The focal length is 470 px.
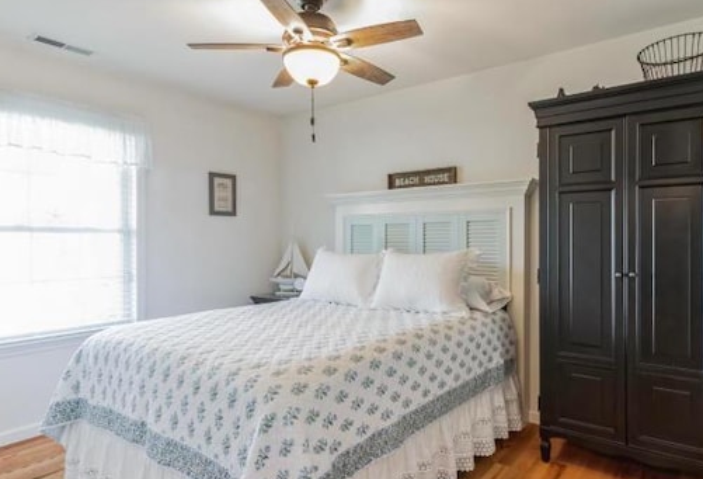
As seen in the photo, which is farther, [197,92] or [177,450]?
[197,92]

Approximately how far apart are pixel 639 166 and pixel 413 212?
1.72 m

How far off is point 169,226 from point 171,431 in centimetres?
234

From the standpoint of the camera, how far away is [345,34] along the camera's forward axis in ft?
6.88

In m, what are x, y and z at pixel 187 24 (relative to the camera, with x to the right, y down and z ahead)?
(-0.93, -1.23, 2.71)

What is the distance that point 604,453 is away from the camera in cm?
250

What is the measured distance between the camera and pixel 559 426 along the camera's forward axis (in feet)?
8.57

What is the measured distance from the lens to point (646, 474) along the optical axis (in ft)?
8.15

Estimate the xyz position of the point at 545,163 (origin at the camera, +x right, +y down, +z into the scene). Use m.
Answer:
(1.10, -0.43, 2.60)

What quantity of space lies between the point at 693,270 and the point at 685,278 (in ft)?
0.18

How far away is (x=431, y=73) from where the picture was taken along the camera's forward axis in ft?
11.4

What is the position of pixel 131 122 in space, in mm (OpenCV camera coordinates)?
(-1651, -883, 3642)

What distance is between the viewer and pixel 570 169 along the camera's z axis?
2513 millimetres

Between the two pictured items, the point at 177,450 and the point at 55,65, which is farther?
the point at 55,65

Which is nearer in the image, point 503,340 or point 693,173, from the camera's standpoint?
point 693,173

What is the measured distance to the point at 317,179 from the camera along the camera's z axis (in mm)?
4545

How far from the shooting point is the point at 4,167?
311 cm

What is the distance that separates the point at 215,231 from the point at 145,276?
0.72 meters

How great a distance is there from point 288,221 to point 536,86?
267 centimetres

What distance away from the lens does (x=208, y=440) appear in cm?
179

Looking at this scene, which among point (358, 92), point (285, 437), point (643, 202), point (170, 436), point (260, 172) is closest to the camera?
point (285, 437)

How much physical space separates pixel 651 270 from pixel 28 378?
3778mm

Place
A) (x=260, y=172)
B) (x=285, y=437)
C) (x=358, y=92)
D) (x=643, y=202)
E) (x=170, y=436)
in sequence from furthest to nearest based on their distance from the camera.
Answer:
(x=260, y=172) → (x=358, y=92) → (x=643, y=202) → (x=170, y=436) → (x=285, y=437)
